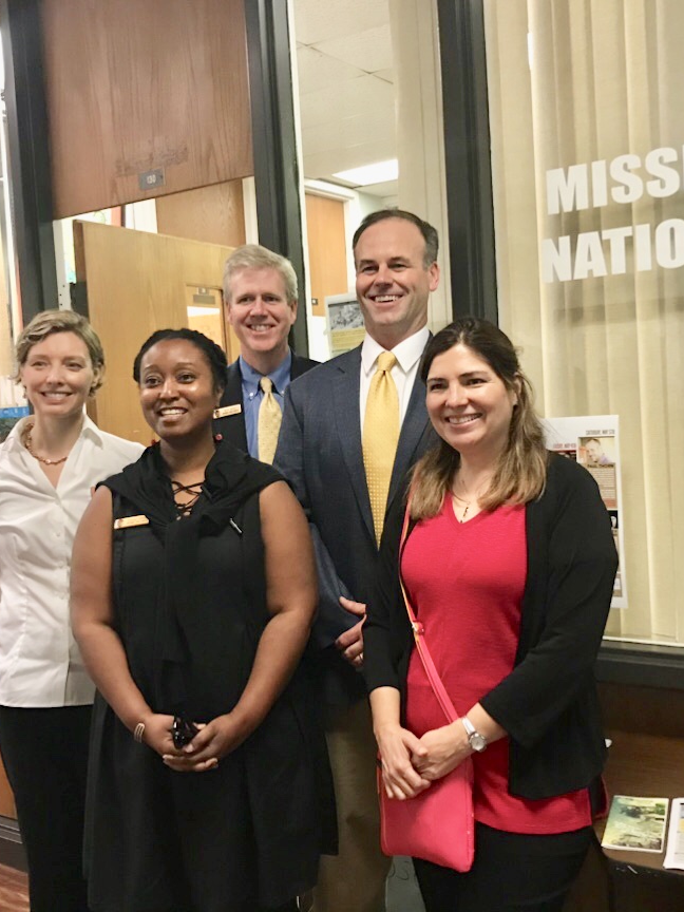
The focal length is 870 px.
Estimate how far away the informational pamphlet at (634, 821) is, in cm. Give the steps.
Endpoints: (604, 825), (667, 825)
Actual span ≈ 10.2 cm
Span in the image = 667 - 604 = 63 px
Depth = focal length · actual span / span in the image = 870 · 10.2 / 63 = 140.9 cm
